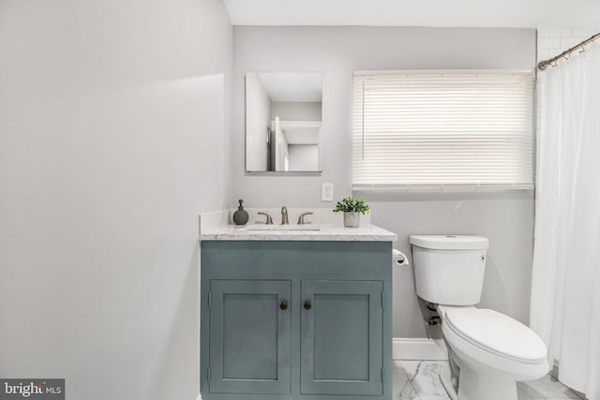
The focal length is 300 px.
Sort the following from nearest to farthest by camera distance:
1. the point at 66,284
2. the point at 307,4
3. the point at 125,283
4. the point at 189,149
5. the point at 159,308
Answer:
1. the point at 66,284
2. the point at 125,283
3. the point at 159,308
4. the point at 189,149
5. the point at 307,4

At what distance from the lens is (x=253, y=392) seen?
1505mm

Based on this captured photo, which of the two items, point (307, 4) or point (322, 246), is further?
point (307, 4)

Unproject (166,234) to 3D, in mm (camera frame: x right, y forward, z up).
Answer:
(-503, 1135, -131)

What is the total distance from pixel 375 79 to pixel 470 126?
0.74 m

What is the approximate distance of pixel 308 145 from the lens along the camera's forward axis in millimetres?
2109

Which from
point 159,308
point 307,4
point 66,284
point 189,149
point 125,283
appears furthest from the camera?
point 307,4

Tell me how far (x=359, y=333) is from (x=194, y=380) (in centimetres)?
83

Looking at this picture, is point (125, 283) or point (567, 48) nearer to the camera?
point (125, 283)

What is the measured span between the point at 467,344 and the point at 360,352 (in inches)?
20.2

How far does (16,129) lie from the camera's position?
0.55 meters

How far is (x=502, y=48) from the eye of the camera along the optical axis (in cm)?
211

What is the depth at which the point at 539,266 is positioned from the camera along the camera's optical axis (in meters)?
1.97

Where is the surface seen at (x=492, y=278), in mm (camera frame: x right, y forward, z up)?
(1353, 2115, -553)

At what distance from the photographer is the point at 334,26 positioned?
2.11 m

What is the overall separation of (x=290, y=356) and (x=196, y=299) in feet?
1.79

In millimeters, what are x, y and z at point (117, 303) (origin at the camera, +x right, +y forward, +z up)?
(-504, 832, -285)

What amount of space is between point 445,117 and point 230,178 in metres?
1.55

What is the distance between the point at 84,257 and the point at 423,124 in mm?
2066

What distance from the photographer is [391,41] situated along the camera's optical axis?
6.94 feet

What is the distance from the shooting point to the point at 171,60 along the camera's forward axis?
3.82 ft

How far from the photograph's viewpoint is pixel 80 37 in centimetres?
69
